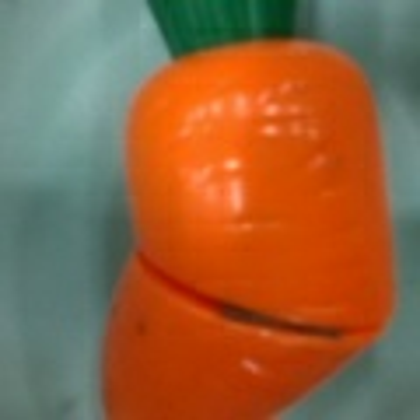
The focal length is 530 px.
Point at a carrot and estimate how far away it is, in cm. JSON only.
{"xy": [264, 264], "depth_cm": 5.9}
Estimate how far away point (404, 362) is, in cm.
9.9
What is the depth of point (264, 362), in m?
0.063
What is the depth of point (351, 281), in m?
0.061
